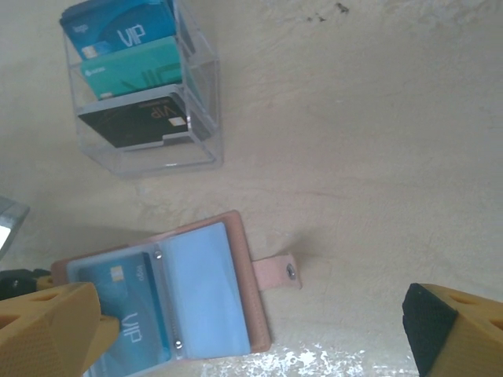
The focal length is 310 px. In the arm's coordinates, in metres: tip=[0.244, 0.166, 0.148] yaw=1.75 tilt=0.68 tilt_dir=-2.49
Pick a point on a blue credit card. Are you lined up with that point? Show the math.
Blue credit card: at (130, 306)
Going straight down, the gripper lands at: (318, 256)
Error right in the image ≈ -0.140 m
Error up in the image ≈ -0.040 m
Image right, in the arm's axes = (cos(yaw), sin(yaw)) = (cos(1.75), sin(1.75)) = (-0.178, 0.984)
Image up, in the arm's axes = (-sin(yaw), cos(yaw)) = (-0.984, -0.178)
Move = error right × image right + error up × image up = -0.140 × (-0.178, 0.984) + (-0.040) × (-0.984, -0.178) = (0.064, -0.131) m
New position = tip + move = (0.244, 0.166) + (0.064, -0.131) = (0.308, 0.035) m
Distance to move = √(0.064² + (-0.131)²) = 0.146 m
Lined up (within 0.02 m)? 0.146 ≥ 0.02, so no
